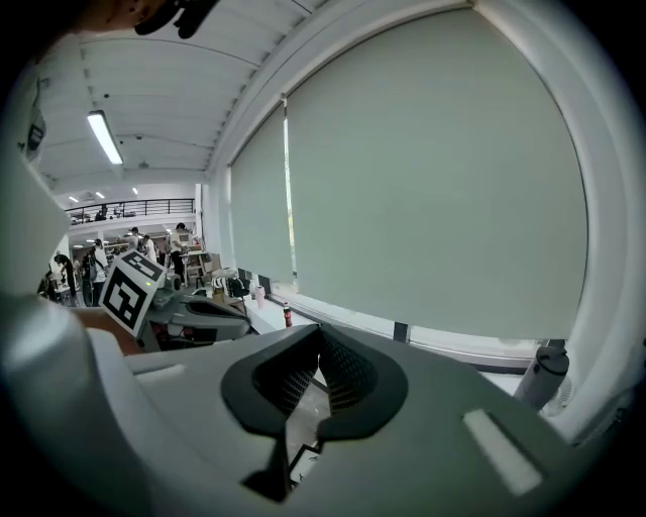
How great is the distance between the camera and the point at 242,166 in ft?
6.039

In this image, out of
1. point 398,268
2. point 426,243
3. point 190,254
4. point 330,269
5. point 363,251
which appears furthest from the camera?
point 190,254

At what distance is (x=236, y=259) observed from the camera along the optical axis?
239.7cm

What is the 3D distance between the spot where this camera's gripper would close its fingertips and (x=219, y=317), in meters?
0.154

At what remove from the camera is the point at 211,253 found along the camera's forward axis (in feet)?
9.852

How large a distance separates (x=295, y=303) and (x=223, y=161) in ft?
8.795

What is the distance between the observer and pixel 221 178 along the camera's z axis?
223.8cm

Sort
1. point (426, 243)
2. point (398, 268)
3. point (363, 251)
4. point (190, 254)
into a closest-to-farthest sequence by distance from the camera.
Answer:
point (426, 243), point (398, 268), point (363, 251), point (190, 254)

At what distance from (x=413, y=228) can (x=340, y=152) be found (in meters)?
0.604

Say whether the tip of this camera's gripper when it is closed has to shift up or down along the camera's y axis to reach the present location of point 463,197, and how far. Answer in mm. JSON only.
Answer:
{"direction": "up", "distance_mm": 278}

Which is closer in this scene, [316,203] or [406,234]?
[406,234]

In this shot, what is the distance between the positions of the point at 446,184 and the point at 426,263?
348mm

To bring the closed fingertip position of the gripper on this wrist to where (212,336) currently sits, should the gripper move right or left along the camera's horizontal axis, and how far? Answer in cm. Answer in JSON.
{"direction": "left", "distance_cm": 13.8}

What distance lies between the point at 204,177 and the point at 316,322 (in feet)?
12.533

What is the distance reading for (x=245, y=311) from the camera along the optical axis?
5.895 ft

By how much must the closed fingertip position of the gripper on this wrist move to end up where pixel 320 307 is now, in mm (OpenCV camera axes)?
(-43, 488, 1378)

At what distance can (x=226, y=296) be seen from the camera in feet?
5.657

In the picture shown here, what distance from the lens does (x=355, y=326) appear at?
111.2cm

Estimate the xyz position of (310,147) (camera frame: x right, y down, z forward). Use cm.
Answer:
(-10.8, -75.8, 96.1)

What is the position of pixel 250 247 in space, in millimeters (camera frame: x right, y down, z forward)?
(-977, -78, 1880)

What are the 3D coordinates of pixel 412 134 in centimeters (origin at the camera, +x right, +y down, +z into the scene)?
(40.1, -55.0, 54.0)

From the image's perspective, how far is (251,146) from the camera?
1.602 meters

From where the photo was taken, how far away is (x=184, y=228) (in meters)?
4.919

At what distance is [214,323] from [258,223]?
1645 mm

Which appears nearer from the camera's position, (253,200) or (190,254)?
(253,200)

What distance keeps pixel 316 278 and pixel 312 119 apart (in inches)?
46.43

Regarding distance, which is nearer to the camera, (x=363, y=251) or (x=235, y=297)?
(x=363, y=251)
